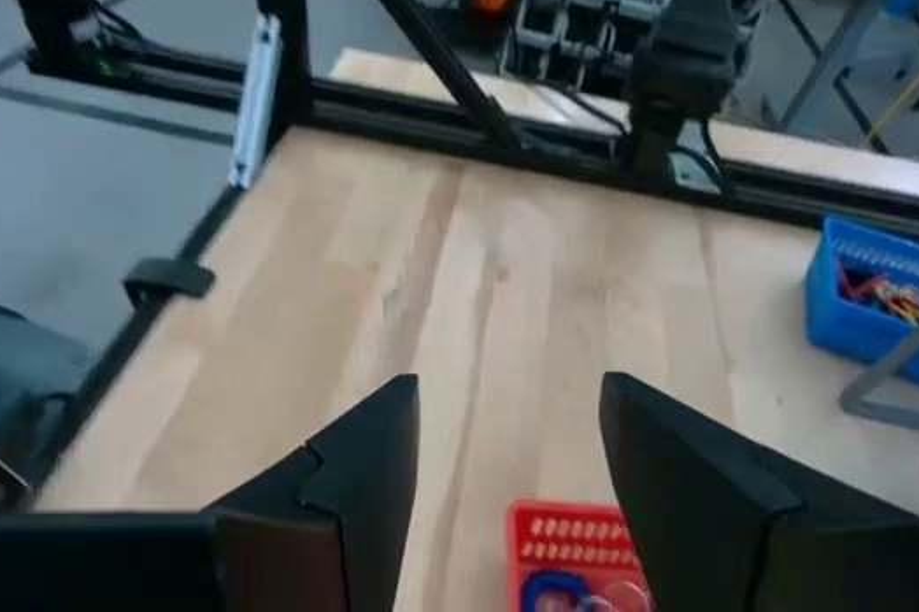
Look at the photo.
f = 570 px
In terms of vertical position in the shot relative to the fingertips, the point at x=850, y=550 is further down.
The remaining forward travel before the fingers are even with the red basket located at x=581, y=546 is 145 millimeters.
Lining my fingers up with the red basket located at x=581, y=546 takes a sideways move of 59 millimeters to the right.
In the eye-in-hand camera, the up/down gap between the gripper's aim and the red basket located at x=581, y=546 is 178 millimeters down.
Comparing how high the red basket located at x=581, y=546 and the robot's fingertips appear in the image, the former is lower.
